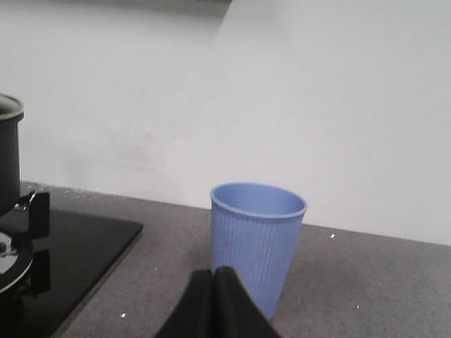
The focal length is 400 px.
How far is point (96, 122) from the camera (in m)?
0.59
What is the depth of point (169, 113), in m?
0.57
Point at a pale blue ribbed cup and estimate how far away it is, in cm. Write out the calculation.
Position in the image: (257, 217)
Opposite edges: (212, 234), (291, 258)
Apparent span = √((291 - 212)² + (258 - 234)²) = 83 px
Actual span ≈ 6.8 cm
Depth = focal length · actual span / apparent span = 400 · 6.8 / 83 = 32.8 cm
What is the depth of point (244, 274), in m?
0.32
